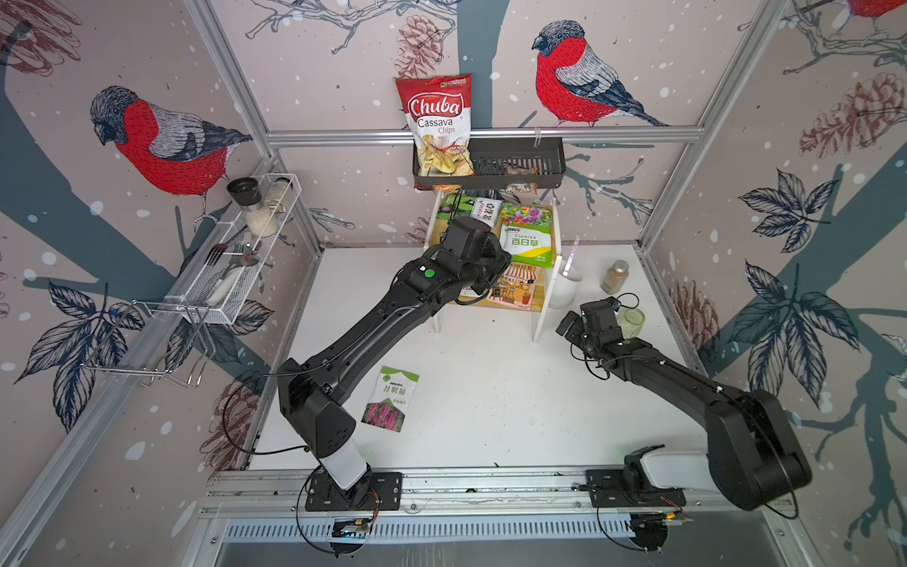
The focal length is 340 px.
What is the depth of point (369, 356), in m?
0.55
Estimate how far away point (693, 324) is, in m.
1.02
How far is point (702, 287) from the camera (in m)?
0.99
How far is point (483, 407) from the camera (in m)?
0.87
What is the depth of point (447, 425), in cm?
84.1
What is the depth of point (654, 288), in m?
1.13
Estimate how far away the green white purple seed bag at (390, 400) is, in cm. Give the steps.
Edge pixels: (381, 428), (399, 371)
Actual size ≈ 14.5 cm
Apparent size = √((399 − 381)² + (428 − 371)²) = 60 px
Distance from the camera = focal length × actual size ÷ apparent size = 340 × 14.5 ÷ 60 = 82.2 cm
